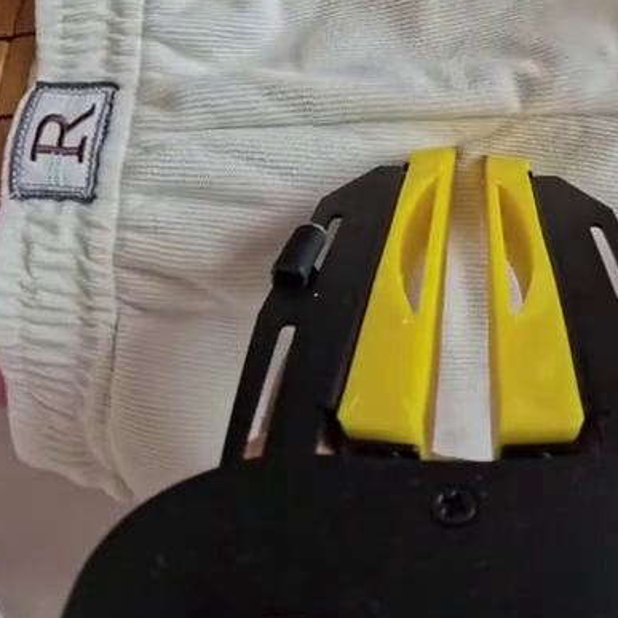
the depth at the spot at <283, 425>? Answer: The spot at <283, 425> sits about 2.9 inches away.
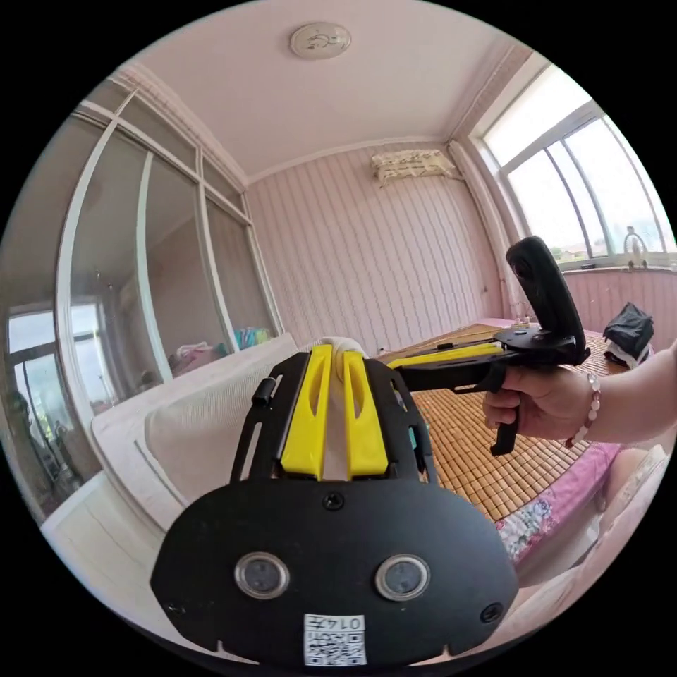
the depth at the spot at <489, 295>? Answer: The spot at <489, 295> sits about 70.5 inches away.
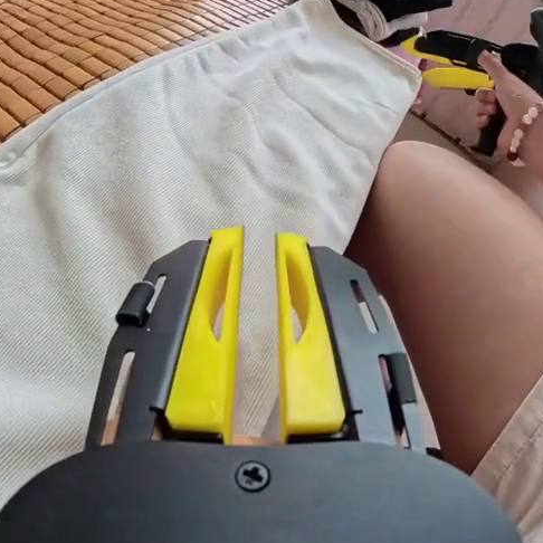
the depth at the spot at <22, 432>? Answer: The spot at <22, 432> sits about 4.5 inches away.
